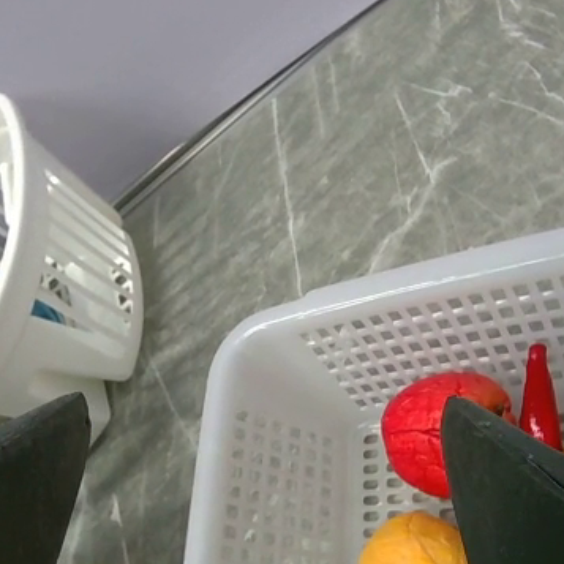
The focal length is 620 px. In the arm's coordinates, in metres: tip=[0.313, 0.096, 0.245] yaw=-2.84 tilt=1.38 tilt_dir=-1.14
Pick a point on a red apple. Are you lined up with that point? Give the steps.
Red apple: at (409, 422)
Where the gripper would land if lowered vertically: (530, 539)
Error right in the image ≈ -0.032 m
Error up in the image ≈ 0.051 m
Image right, in the arm's axes = (cos(yaw), sin(yaw)) = (cos(-2.84), sin(-2.84)) = (-0.955, -0.297)
Image up, in the arm's axes = (-sin(yaw), cos(yaw)) = (0.297, -0.955)
Move = error right × image right + error up × image up = -0.032 × (-0.955, -0.297) + 0.051 × (0.297, -0.955) = (0.046, -0.039) m
Target = tip + move = (0.313, 0.096) + (0.046, -0.039) = (0.359, 0.057) m
Distance to move = √(0.046² + (-0.039)²) = 0.060 m
Lined up (within 0.02 m)? 0.060 ≥ 0.02, so no
